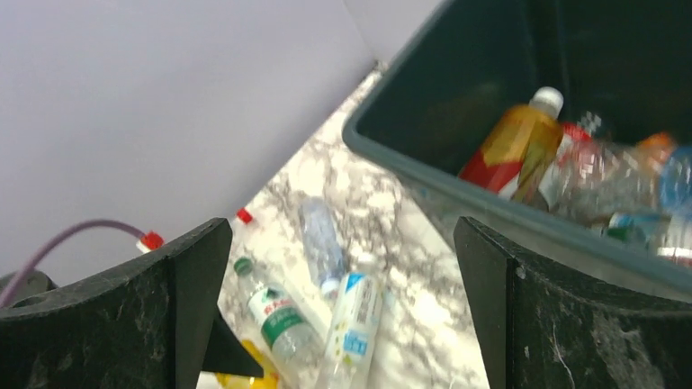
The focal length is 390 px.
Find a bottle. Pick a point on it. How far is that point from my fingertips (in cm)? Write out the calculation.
Where the fingertips would meet: pixel (340, 223), depth ≈ 14.9 cm
Bottle: pixel (513, 158), depth ≈ 36.3 cm
Ahead = object depth - fingertip depth = 36.3 - 14.9 = 21.4 cm
Right of the fingertips ≈ 15.1 cm
Down from the fingertips ≈ -3.4 cm
Total distance = √(ahead² + right² + down²) = √(21.4² + 15.1² + (-3.4)²) = 26.4 cm
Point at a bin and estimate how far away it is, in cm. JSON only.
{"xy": [611, 29], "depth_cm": 36.5}
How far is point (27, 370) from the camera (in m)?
0.06
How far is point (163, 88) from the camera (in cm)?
67.3
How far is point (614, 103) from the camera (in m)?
0.42
